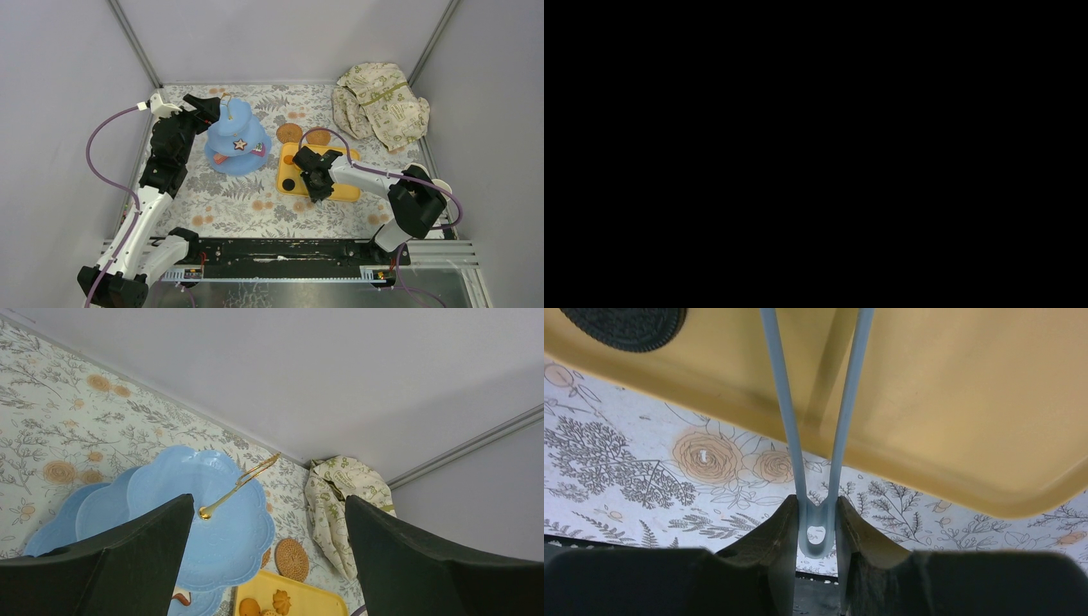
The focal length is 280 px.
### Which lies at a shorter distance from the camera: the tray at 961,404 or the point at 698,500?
The tray at 961,404 is nearer.

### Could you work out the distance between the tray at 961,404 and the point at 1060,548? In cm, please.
roughly 19.6 cm

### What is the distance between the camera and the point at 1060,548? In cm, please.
The camera is 23.8 cm from the point at 1060,548.

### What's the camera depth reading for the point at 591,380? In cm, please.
That's 13.2 cm.

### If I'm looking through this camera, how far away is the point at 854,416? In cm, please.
The depth is 14.6 cm.

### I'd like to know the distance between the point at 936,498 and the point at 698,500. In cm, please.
approx 16.3 cm

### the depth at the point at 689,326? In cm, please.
Close to 11.5 cm.

